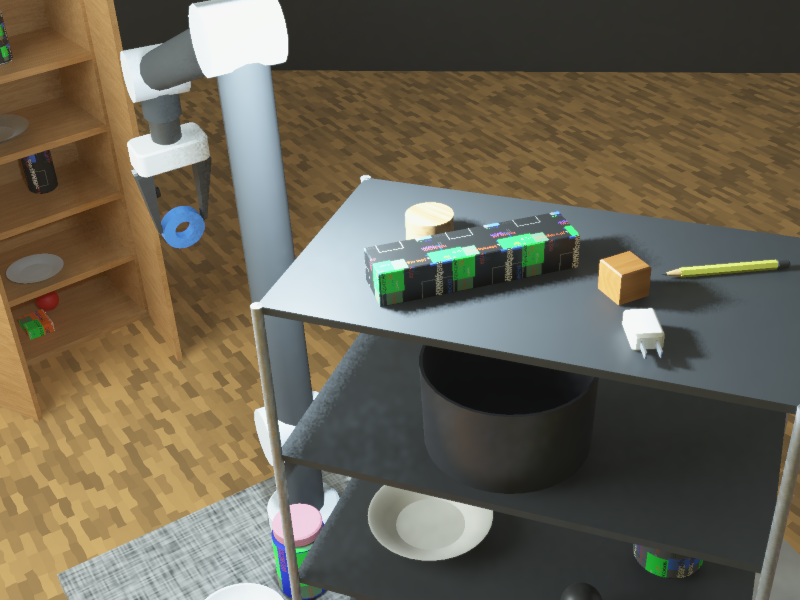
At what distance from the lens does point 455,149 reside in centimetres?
382.9

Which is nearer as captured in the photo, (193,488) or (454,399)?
(454,399)

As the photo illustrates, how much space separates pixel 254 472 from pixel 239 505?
970 millimetres

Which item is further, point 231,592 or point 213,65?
point 231,592

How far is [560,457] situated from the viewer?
966mm

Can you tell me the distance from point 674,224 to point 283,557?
24.84 inches

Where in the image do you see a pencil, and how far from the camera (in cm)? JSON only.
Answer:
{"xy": [730, 268], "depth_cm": 94.5}

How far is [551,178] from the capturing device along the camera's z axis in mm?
3610

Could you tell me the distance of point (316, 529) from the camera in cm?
129.1

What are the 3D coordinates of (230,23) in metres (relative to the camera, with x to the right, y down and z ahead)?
(-0.170, -0.278, 1.055)

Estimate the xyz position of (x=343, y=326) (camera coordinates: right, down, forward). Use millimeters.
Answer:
(-49, 23, 914)

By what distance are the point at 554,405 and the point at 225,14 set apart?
51.7 centimetres

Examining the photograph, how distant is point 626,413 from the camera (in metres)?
1.06

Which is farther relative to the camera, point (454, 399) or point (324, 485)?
point (324, 485)

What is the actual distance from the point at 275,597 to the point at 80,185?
178.8 cm

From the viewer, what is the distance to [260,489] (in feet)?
4.96

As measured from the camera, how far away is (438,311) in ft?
3.01

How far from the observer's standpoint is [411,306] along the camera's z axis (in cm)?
92.7
